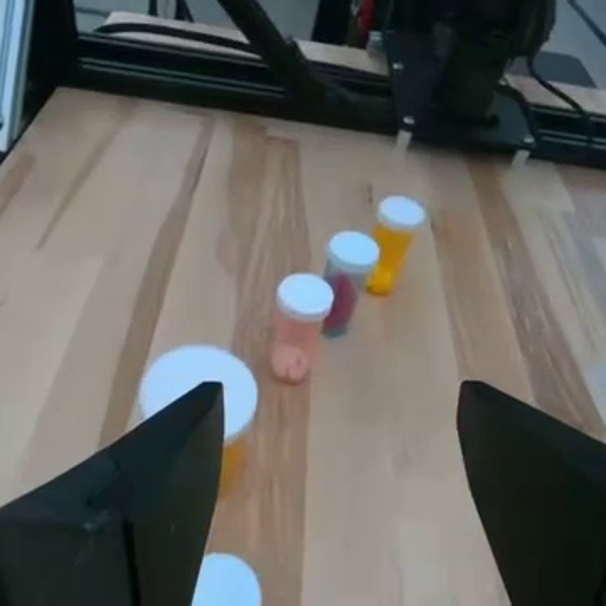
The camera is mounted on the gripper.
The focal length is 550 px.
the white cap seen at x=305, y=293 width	26 mm
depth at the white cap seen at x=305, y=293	260 mm
